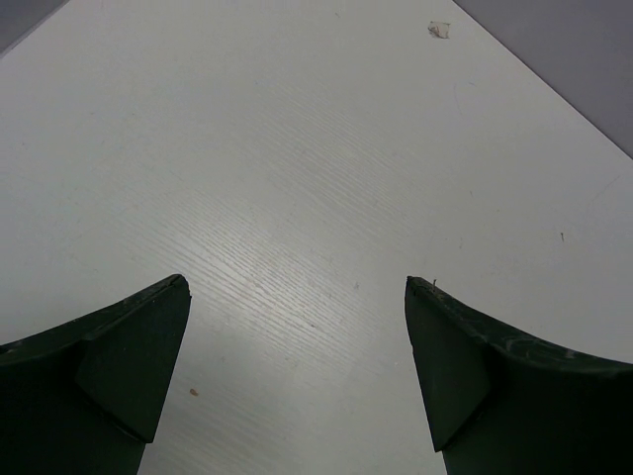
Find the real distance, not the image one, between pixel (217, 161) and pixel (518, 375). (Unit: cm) About 28.7 cm, straight-line.
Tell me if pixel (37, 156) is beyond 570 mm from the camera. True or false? False
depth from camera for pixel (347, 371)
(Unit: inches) 12.4 in or so.
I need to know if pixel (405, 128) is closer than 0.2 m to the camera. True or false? False
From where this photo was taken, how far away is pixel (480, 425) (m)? Approximately 0.084 m.
